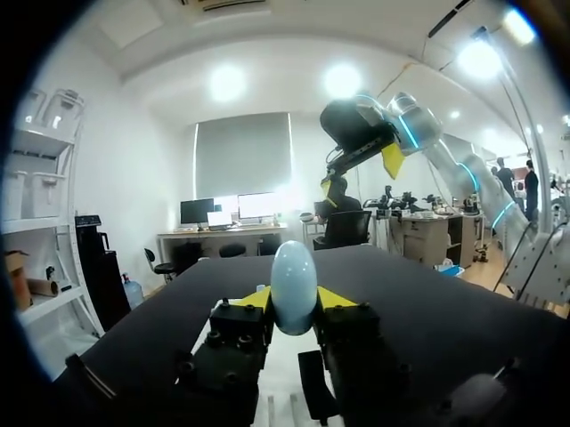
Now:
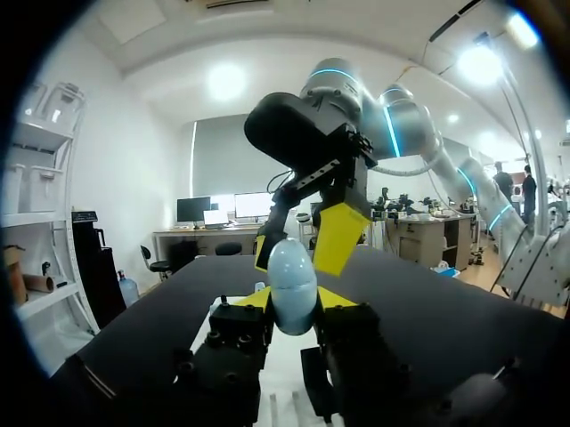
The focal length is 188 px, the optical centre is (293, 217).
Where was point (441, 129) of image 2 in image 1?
[443, 126]
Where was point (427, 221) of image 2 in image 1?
[431, 218]
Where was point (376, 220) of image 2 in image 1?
[379, 218]
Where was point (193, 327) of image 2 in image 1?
[195, 328]
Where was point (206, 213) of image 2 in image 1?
[209, 214]
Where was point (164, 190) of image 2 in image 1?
[167, 193]
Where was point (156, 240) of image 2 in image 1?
[160, 242]
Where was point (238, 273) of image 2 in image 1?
[241, 274]
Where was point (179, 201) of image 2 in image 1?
[182, 203]
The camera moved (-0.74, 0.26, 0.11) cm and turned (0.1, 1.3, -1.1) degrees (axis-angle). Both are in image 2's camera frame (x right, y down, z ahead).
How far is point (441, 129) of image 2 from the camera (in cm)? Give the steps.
In image 1: (443, 126)
Lens distortion: too large to triangulate
Estimated depth ≈ 246.0 cm
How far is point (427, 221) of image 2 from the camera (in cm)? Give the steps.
In image 1: (431, 218)
Lens distortion: too large to triangulate
Estimated depth ≈ 142.9 cm
